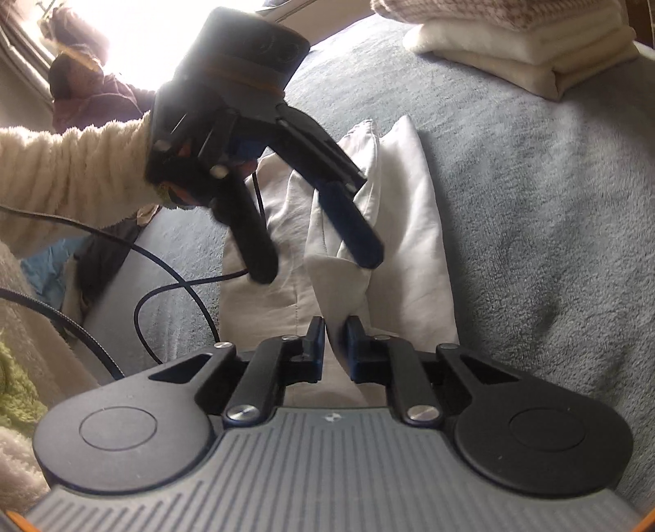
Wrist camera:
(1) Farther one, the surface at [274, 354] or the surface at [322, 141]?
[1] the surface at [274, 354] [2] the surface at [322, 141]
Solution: 2
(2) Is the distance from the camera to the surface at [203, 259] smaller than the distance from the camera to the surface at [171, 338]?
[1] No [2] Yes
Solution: 1
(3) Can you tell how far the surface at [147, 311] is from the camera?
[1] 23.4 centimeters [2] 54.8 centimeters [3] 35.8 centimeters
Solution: 3
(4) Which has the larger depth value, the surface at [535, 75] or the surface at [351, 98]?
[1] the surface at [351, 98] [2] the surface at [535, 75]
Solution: 1
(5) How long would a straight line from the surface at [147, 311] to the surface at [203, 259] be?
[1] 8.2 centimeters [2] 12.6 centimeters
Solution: 2
